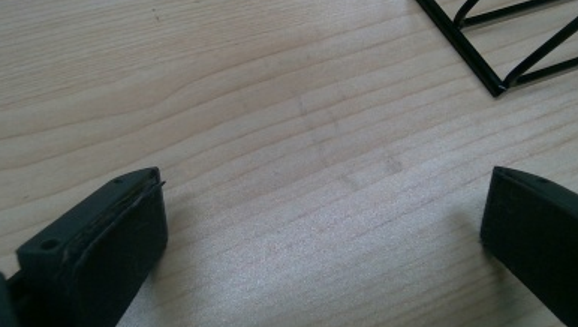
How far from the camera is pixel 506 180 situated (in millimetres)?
76

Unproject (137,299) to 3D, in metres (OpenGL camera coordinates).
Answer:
(-0.044, -0.039, -0.093)

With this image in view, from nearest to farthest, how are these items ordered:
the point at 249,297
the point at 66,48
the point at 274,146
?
1. the point at 249,297
2. the point at 274,146
3. the point at 66,48

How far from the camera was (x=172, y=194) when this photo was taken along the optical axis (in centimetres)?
10.6

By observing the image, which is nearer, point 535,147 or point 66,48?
point 535,147

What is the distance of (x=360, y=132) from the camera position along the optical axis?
0.377ft

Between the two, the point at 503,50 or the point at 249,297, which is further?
the point at 503,50

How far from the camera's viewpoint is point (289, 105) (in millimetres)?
120

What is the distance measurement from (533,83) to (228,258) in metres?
0.13

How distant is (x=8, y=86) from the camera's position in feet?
0.41

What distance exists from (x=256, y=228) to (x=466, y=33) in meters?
0.12

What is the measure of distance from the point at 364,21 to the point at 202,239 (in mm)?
109

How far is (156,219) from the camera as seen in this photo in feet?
0.27

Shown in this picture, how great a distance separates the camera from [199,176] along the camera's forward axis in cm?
10.9

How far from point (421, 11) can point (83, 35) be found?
0.478 ft

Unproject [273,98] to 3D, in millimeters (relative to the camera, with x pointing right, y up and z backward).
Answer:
(-6, 24, -122)

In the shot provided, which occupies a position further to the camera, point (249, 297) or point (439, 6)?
point (439, 6)

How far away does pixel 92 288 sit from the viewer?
0.06 metres

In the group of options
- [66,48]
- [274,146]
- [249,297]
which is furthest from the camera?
[66,48]

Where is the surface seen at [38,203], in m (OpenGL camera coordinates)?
(-0.082, -0.013, -0.106)

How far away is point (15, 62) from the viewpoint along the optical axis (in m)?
0.13

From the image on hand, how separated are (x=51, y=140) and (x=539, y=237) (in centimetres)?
14.8

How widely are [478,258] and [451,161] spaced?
0.105 ft
